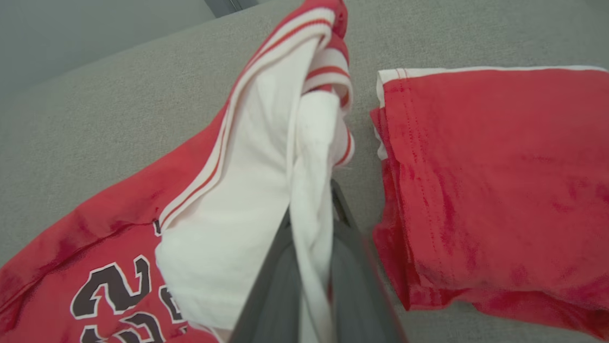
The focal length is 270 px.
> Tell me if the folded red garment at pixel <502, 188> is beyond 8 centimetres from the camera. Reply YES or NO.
YES
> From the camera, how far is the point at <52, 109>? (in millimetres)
Around 322 millimetres
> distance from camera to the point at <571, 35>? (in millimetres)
Around 185 millimetres
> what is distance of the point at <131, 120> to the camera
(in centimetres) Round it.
Around 27 centimetres
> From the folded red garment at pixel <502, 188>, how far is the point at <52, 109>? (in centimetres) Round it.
Around 46 centimetres
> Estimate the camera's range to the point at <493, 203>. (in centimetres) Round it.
Around 12 centimetres
